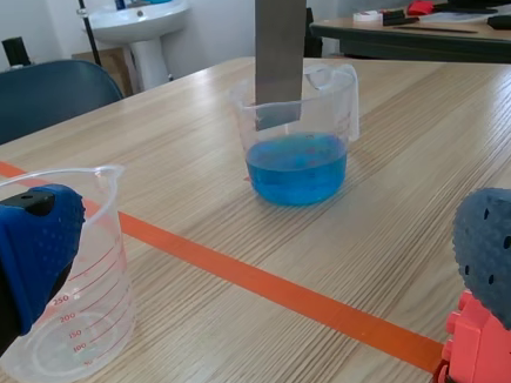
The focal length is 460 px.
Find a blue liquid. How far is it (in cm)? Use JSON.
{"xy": [297, 169], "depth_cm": 33.6}
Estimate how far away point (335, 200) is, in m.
0.358
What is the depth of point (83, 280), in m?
0.204
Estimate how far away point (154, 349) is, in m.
0.245
